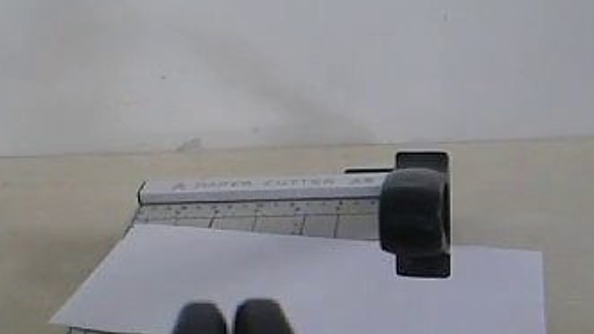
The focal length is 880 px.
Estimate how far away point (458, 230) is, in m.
0.572
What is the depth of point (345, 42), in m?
0.673
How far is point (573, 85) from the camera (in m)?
0.655
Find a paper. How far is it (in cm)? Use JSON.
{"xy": [474, 318], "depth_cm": 42.0}
